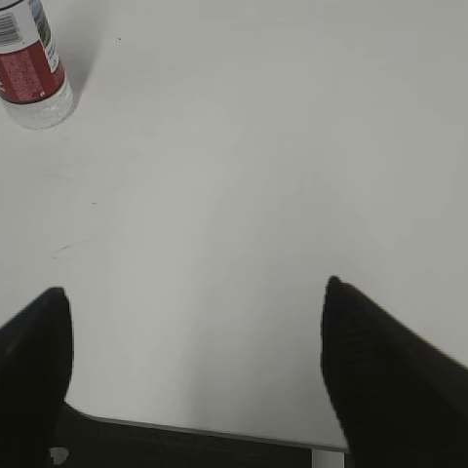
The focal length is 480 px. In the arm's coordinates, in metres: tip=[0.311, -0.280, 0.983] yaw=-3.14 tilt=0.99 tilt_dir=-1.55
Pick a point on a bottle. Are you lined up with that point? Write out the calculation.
Bottle: at (21, 60)
Where the gripper would land, going straight down: (201, 441)
Gap right in the image ≈ -0.140 m
Gap up in the image ≈ 0.273 m
Image right, in the arm's axes = (cos(yaw), sin(yaw)) = (cos(-3.14), sin(-3.14)) = (-1.000, -0.002)
Image up, in the arm's axes = (-sin(yaw), cos(yaw)) = (0.002, -1.000)
Move = gap right · image right + gap up · image up = -0.140 · (-1.000, -0.002) + 0.273 · (0.002, -1.000) = (0.141, -0.273) m
Target = tip + move = (0.311, -0.280) + (0.141, -0.273) = (0.452, -0.553) m
Length of the move = √(0.141² + (-0.273)²) = 0.307 m
Lined up (within 0.02 m)? 0.307 ≥ 0.02, so no
